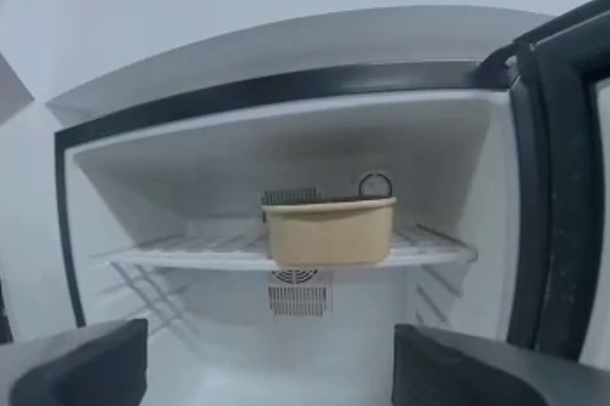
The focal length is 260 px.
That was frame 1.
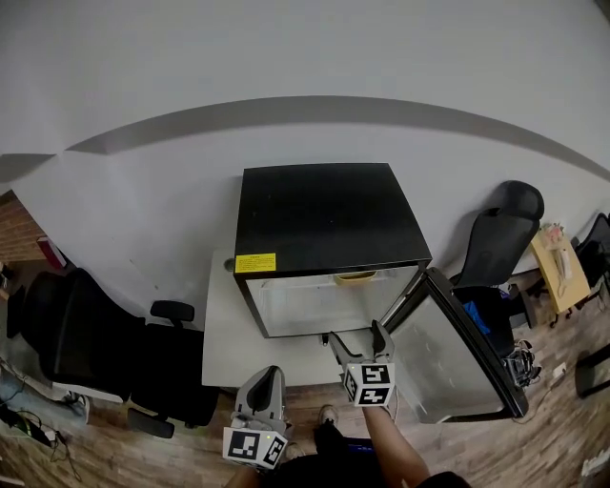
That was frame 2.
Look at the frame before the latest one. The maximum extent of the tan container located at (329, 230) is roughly 93 millimeters.
